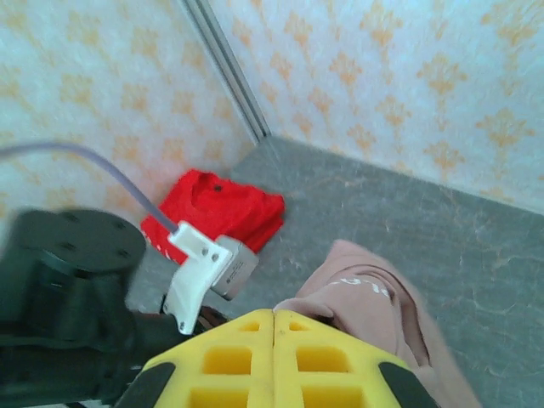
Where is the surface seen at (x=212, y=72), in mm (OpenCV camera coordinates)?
(-129, -261, 673)

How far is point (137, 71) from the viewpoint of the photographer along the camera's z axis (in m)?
0.58

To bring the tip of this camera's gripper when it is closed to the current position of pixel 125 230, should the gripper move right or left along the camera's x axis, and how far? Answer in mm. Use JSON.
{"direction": "left", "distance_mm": 94}

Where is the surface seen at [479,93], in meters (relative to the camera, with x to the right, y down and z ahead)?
(0.228, -0.120, 0.367)

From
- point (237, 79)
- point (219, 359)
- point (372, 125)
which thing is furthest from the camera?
point (237, 79)

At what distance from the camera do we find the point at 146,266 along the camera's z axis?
1.992 feet

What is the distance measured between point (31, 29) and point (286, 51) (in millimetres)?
376

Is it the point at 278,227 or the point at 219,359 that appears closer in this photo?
the point at 219,359

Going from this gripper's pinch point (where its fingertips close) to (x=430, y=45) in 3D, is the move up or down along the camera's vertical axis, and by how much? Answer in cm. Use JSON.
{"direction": "up", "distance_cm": 21.0}

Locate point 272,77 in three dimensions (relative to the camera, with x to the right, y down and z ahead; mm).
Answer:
(-6, -233, 627)

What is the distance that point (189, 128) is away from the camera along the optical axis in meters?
0.68

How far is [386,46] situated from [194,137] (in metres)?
0.43

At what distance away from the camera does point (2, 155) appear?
494 millimetres

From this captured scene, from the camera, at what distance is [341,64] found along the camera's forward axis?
0.48m

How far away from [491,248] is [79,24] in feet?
2.16

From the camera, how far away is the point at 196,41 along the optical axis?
0.63 meters

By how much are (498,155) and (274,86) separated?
40.0 cm

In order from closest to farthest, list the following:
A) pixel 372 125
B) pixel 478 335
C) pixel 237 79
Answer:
1. pixel 478 335
2. pixel 372 125
3. pixel 237 79

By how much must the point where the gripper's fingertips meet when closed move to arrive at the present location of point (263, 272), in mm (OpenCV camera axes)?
(-18, 71, 402)

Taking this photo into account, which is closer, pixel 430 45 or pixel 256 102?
pixel 430 45

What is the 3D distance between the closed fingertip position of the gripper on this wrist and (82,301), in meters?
0.14

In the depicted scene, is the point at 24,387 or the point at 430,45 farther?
the point at 430,45

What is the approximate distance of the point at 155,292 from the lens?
0.55 metres

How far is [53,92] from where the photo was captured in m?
0.51

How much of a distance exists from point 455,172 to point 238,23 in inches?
17.18

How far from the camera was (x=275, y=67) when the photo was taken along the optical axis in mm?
595

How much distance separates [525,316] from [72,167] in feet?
2.19
